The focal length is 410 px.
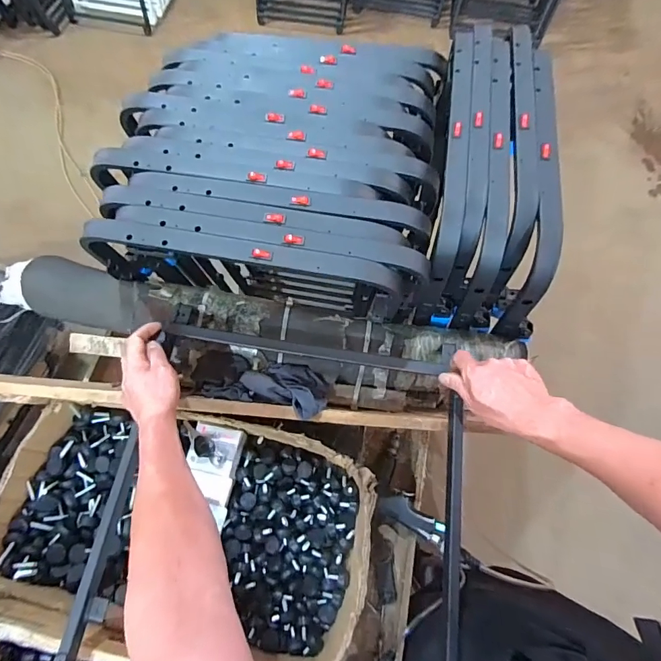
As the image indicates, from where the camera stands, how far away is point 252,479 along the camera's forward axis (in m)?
0.725

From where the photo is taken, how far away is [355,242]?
1.864 ft

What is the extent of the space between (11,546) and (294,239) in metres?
0.676

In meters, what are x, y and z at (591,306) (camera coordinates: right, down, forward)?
(0.929, -0.085, 1.533)

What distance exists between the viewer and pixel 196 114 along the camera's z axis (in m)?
0.655

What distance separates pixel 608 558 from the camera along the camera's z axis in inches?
59.18

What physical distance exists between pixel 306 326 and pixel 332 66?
0.451 metres

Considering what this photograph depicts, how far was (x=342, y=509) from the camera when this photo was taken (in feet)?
2.383

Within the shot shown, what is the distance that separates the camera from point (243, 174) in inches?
23.72

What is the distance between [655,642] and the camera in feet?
1.421

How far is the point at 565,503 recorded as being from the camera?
5.352 feet

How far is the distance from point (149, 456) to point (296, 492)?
0.313 meters

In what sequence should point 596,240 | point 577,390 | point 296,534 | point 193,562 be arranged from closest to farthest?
point 193,562, point 296,534, point 577,390, point 596,240

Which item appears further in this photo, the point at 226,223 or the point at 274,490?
the point at 274,490

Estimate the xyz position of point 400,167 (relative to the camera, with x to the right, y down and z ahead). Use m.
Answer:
(0.104, -0.248, 0.639)

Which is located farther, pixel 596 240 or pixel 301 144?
pixel 596 240

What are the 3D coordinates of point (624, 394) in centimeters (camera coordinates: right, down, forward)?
(101.4, 22.3, 148.6)

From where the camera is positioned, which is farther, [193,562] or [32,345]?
[32,345]

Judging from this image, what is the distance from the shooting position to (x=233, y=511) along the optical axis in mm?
709

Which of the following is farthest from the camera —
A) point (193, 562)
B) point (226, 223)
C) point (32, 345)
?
point (32, 345)

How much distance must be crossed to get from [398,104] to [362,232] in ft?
0.915

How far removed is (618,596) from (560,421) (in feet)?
4.805

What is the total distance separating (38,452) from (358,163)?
2.370 feet
